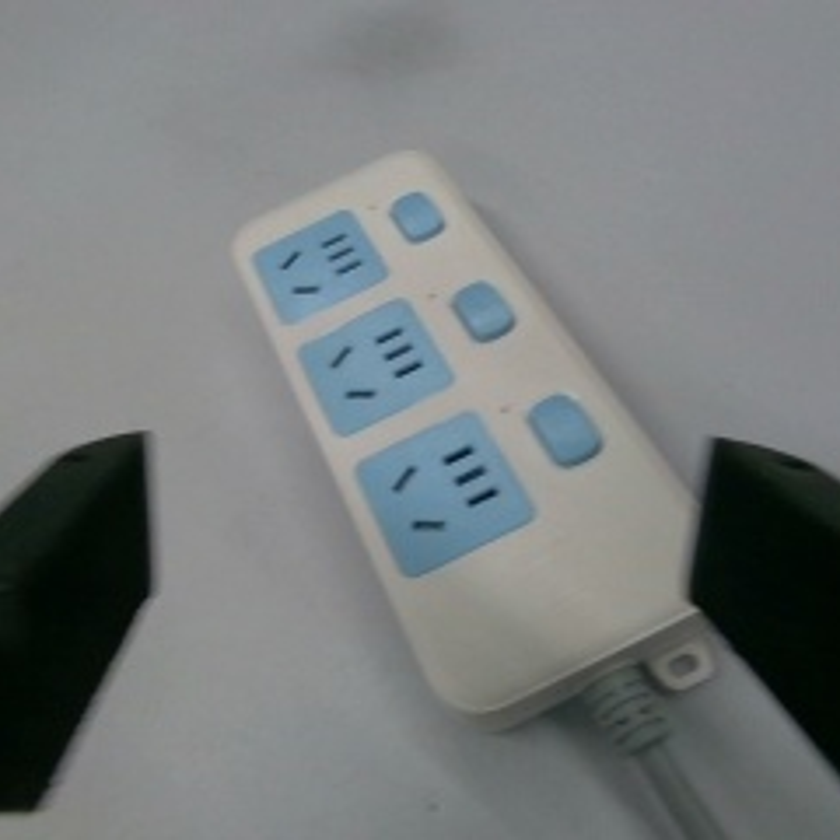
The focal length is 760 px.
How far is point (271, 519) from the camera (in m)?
0.22
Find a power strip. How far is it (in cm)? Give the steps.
Location: (519, 502)
Edge pixels: (351, 508), (609, 389)
Apparent span = √((609 - 351)² + (508 - 389)²) = 284 px
Actual span ≈ 6.9 cm
Distance = focal length × actual span / apparent span = 760 × 6.9 / 284 = 18.5 cm
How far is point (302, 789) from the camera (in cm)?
18.5
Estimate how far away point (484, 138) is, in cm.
27.7
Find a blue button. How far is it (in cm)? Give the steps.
Location: (561, 421)
Edge pixels: (548, 401), (584, 461)
Apparent span = √((584 - 548)² + (461 - 401)²) = 70 px
Actual span ≈ 1.7 cm
Distance = focal length × actual span / apparent span = 760 × 1.7 / 70 = 18.5 cm
